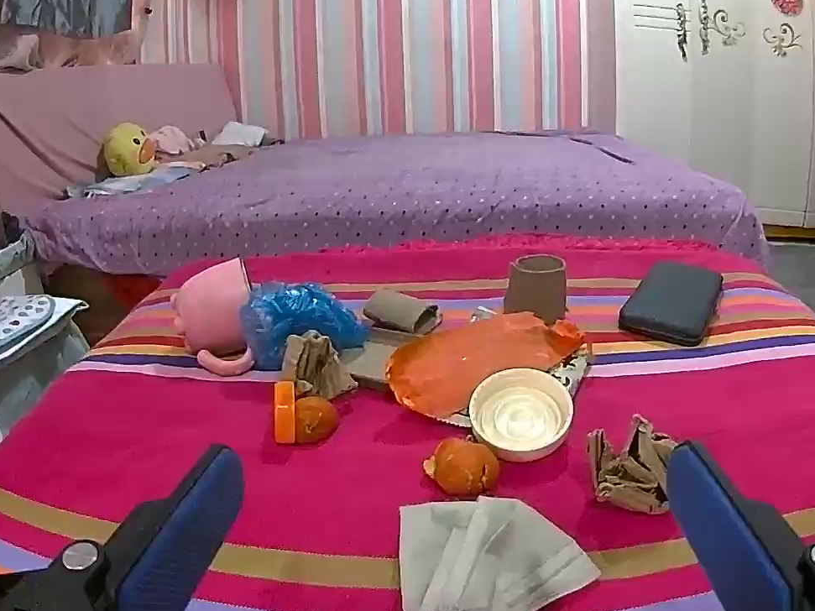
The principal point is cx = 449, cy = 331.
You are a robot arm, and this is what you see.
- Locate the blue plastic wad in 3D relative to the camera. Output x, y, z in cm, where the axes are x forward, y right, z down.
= (37.8, -11.2, 1.3)
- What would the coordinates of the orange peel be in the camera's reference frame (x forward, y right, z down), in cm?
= (26.1, 0.7, 8.3)
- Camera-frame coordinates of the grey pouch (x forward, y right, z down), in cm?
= (19.0, 1.2, 11.0)
